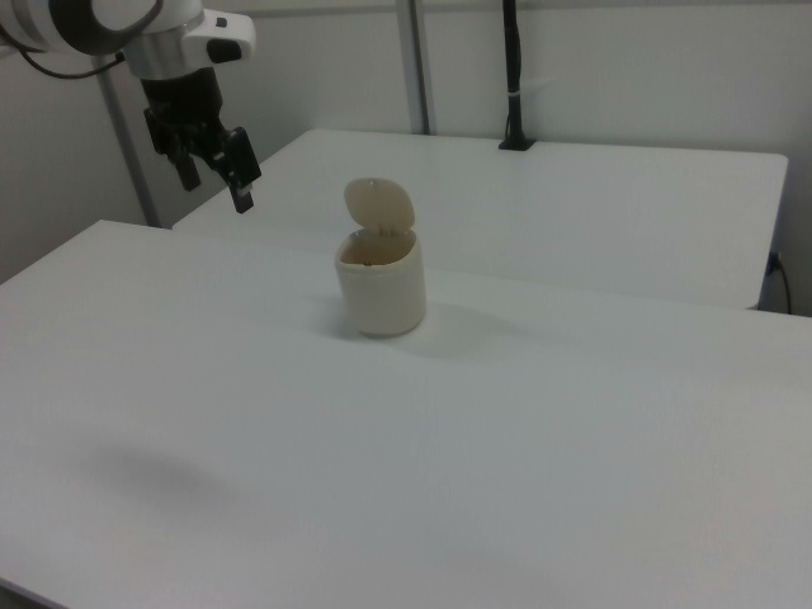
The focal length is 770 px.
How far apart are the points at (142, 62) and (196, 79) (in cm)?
5.4
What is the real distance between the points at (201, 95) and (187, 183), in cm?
15.2
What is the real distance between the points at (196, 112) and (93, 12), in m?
0.171
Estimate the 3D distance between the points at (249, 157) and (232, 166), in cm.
2.0
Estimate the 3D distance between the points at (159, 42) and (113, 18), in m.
0.083
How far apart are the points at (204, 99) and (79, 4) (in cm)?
18.0
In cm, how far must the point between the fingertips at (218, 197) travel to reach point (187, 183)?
4.5
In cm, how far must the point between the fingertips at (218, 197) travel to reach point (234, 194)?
5.7
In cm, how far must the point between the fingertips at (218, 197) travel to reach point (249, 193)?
6.1
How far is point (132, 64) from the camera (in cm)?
75.5
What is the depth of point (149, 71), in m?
0.752
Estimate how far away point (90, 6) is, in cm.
63.0
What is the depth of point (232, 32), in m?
0.755
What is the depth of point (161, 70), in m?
0.750
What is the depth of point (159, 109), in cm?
79.1
